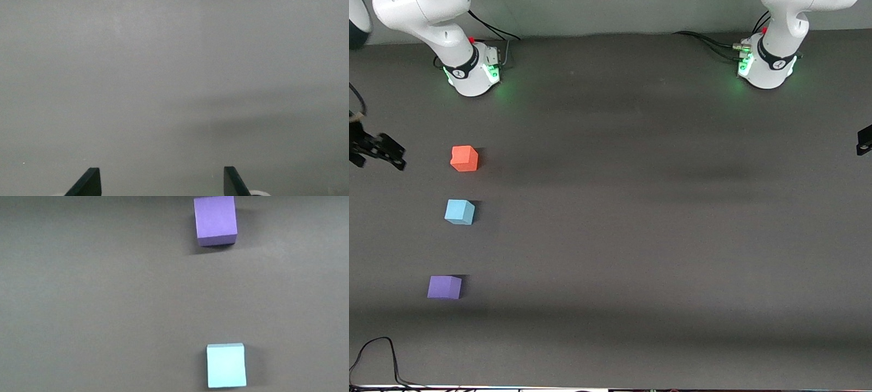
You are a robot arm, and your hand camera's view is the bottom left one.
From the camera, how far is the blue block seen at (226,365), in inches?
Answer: 20.2 inches
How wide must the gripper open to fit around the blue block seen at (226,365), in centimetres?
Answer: 6.2 centimetres
